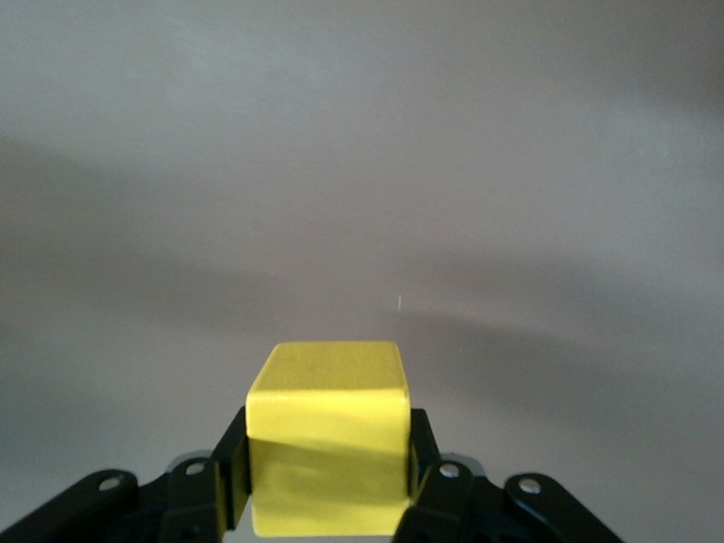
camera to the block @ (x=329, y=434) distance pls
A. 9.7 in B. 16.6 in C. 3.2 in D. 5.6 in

D.

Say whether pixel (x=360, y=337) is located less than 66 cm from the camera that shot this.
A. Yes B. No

A.

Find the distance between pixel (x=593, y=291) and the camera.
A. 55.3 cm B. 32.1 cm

B.

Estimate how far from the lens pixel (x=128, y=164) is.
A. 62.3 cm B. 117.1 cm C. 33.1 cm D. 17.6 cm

C.

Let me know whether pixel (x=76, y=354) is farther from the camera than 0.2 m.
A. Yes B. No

A.

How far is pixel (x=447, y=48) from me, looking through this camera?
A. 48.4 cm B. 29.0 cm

B.

